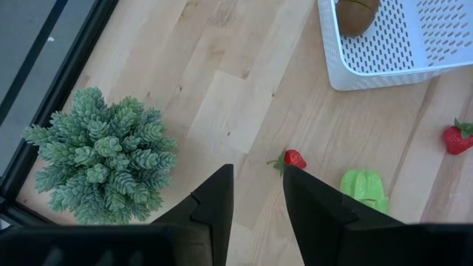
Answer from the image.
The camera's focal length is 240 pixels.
### To correct an aim that landed on the spiky plant when the strawberry seen at 459,133 was the target, which way in the image should it move, left or right?
right

### On a round trip from its current spot to the spiky plant and back, does the gripper's outbound leg head left in the camera view?
yes

### Swiping the strawberry seen at 459,133 away from the gripper: right or left, from the camera's view?
right

